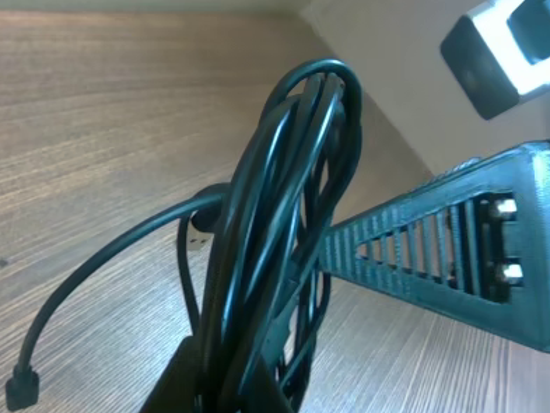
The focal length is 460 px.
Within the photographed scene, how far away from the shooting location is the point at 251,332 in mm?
81

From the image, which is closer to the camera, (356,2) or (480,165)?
(480,165)

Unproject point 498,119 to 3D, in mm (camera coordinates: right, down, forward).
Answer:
(385, -151, 832)

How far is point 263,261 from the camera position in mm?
82

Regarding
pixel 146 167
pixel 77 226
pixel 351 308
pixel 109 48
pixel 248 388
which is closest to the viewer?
pixel 248 388

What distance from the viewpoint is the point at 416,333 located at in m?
0.547

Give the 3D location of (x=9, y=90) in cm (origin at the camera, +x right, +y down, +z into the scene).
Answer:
(-20.5, -9.0, 32.5)

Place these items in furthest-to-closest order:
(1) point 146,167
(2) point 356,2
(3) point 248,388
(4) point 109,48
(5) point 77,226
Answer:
(2) point 356,2
(4) point 109,48
(1) point 146,167
(5) point 77,226
(3) point 248,388

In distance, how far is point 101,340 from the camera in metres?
0.276

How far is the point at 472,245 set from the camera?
0.163 metres

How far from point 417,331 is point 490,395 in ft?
0.449

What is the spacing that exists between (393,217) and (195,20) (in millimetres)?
516

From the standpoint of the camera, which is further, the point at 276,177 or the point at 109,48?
the point at 109,48

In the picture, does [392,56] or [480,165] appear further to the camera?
[392,56]

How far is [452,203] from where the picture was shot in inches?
6.45

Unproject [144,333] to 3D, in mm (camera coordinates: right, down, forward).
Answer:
(-89, 87, 301)

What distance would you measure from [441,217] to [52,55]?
0.358 metres

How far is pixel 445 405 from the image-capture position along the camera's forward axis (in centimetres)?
51.1

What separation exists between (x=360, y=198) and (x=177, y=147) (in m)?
0.302

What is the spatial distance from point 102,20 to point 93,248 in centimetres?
27.5

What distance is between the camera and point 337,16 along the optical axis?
89.4 cm

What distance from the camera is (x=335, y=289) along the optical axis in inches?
18.98

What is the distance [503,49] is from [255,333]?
0.152 metres
